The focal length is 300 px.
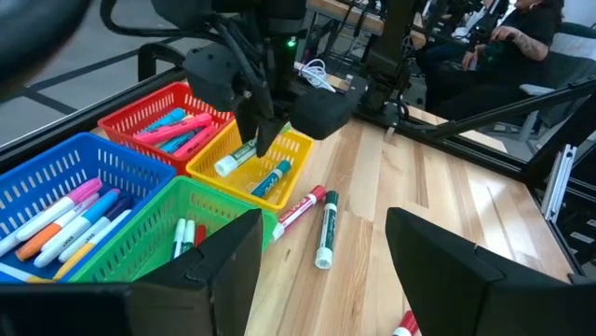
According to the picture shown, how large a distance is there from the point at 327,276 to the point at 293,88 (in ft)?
0.68

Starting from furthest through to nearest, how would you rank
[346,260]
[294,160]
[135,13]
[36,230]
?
[135,13] > [294,160] > [346,260] > [36,230]

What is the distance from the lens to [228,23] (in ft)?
0.77

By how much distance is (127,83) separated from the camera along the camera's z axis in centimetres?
212.5

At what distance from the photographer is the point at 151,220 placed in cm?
28.1

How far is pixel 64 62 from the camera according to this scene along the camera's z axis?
2.14 meters

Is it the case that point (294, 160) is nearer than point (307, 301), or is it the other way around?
point (307, 301)

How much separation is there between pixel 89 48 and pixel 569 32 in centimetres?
329.1

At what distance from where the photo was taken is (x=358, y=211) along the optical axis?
0.43 m

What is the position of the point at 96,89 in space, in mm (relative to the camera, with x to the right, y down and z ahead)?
(-1351, -542, 1982)

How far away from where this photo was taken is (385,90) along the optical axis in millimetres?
614

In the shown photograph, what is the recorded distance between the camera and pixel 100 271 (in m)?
0.23

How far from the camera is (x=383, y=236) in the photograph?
0.41 metres

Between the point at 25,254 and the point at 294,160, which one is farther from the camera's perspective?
the point at 294,160

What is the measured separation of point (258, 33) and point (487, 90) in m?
1.80

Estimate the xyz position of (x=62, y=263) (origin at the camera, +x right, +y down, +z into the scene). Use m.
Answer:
(-0.213, 0.083, 0.268)

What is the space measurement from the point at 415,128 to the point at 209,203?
1.616 ft

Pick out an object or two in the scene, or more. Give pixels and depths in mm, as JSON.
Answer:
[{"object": "blue basket", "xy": [56, 187], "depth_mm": 301}, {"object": "red basket", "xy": [153, 118], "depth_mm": 421}, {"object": "person", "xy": [521, 37], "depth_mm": 1578}]
